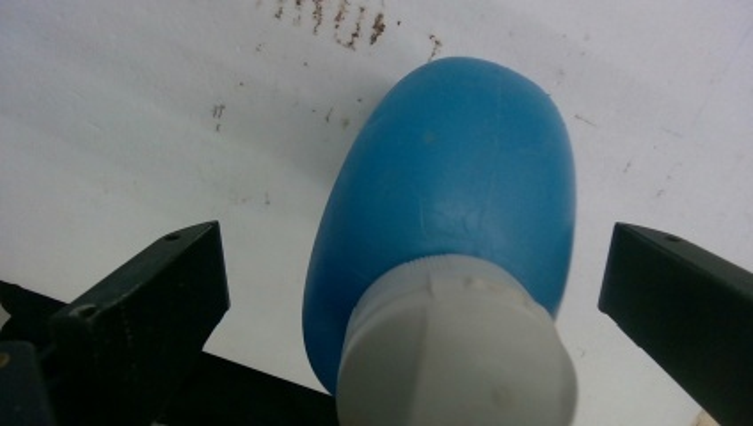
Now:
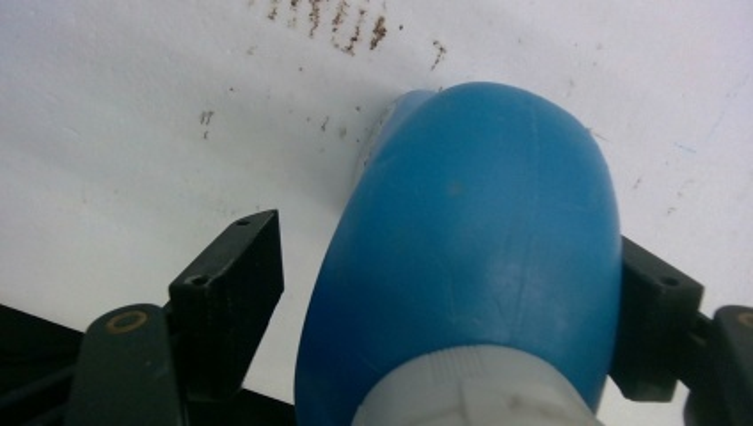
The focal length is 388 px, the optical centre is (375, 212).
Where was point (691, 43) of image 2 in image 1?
[675, 32]
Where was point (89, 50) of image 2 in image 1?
[110, 50]
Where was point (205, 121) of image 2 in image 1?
[217, 115]
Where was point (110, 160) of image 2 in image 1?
[130, 153]
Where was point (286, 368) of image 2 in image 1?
[295, 349]
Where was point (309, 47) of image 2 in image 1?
[313, 43]
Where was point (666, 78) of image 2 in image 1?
[652, 66]
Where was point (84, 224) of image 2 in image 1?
[105, 213]
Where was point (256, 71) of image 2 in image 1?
[264, 67]
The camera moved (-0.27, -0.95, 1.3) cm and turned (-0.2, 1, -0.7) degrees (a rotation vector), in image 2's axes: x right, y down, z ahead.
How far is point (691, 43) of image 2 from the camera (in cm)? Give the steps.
Match in image 1: (675, 32)
Lens distortion: small
Without the rotation = (675, 32) rotated by (0.2, -1, 0.7) degrees = (667, 36)
Shift in x = 667 − 691 = -24 px
Pixels from centre = 667 − 375 = 292 px
Depth = (focal length × move right − pixels from centre × move ahead) / shift = (388 × (-0.27) − 292 × 1.3) / (-24) = (-104.76 − 379.6) / (-24) = -484.36 / (-24) = 20.2 cm
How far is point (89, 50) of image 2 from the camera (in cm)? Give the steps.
Match in image 1: (110, 50)
Lens distortion: small
Without the rotation = (110, 50) rotated by (0.2, -1, 0.7) degrees = (102, 43)
Shift in x = 102 − 89 = 13 px
Pixels from centre = 102 − 375 = -273 px
Depth = (focal length × move right − pixels from centre × move ahead) / shift = (388 × (-0.27) − (-273) × 1.3) / 13 = (-104.76 − (-354.9)) / 13 = 250.14 / 13 = 19.2 cm
